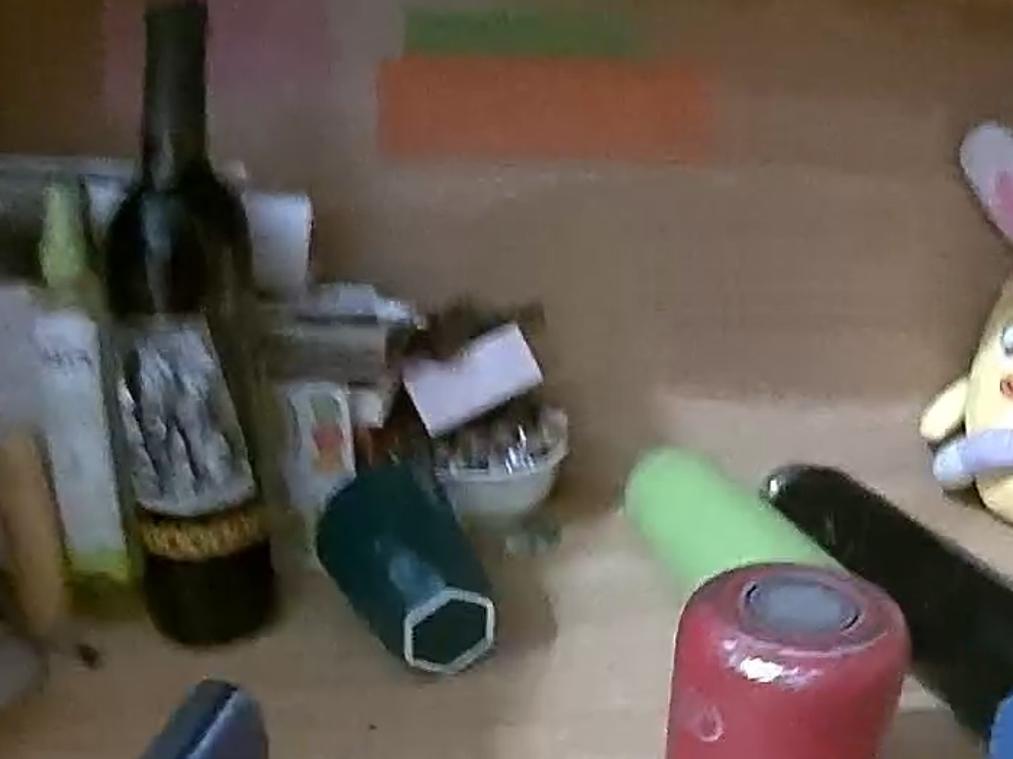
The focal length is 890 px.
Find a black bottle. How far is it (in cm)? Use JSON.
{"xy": [938, 590], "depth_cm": 37.6}
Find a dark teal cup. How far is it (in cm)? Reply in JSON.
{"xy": [409, 583], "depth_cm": 37.3}
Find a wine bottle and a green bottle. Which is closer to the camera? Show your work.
Wine bottle: at (192, 401), depth ≈ 34.2 cm
Green bottle: at (720, 517), depth ≈ 42.9 cm
Compare the depths: 34.2 < 42.9
Answer: wine bottle
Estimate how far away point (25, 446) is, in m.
0.355
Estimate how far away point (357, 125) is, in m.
0.496
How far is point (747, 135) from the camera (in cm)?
54.4
